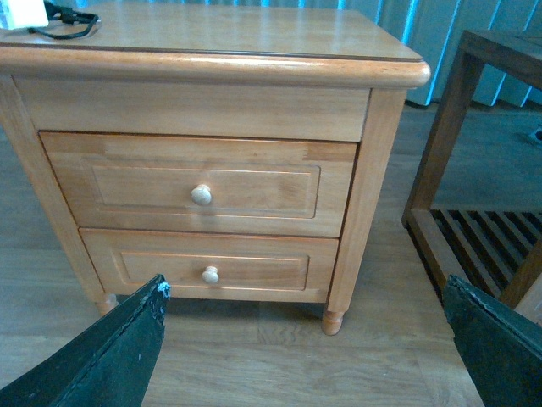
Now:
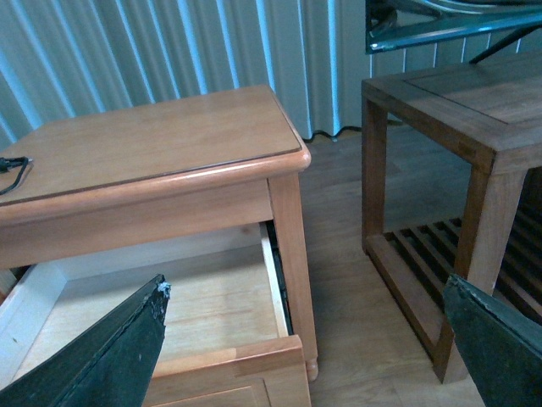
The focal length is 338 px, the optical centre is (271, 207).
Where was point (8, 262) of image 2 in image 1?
[63, 122]
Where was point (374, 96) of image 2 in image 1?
[478, 48]
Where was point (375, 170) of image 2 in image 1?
[446, 136]
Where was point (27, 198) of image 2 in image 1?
[99, 47]
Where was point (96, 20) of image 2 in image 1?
out of view
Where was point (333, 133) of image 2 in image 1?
hidden
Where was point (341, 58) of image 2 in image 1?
[419, 21]
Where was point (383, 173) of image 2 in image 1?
[452, 142]
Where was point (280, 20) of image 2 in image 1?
out of view
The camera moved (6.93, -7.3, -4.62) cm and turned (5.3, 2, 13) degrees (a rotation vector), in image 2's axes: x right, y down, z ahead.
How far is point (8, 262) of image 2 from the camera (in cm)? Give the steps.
In image 1: (63, 122)
Lens distortion: small
Without the rotation = (63, 122) rotated by (-5.3, -2, -13) degrees = (39, 203)
Shift in y = 203 − 262 = -59 px
Pixels from centre = 203 − 207 = -4 px
Depth = (focal length × move down − pixels from centre × move ahead) / shift = (338 × (-7.3) − (-4) × (-4.62)) / (-59) = (-2467.4 − 18.48) / (-59) = -2485.88 / (-59) = 42.1 cm
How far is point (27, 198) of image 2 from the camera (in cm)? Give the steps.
In image 1: (99, 47)
Lens distortion: small
Without the rotation = (99, 47) rotated by (-5.3, -2, -13) degrees = (62, 124)
Shift in y = 124 − 198 = -74 px
Pixels from centre = 124 − 207 = -83 px
Depth = (focal length × move down − pixels from centre × move ahead) / shift = (338 × (-7.3) − (-83) × (-4.62)) / (-74) = (-2467.4 − 383.46) / (-74) = -2850.86 / (-74) = 38.5 cm
